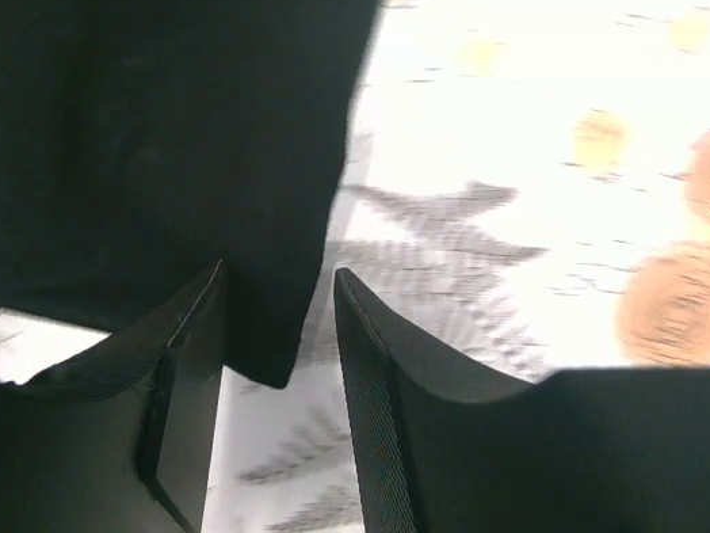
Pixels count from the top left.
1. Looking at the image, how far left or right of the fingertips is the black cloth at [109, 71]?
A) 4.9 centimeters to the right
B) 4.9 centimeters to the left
B
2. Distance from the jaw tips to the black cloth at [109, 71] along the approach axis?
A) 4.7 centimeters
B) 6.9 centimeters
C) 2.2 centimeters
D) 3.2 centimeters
A
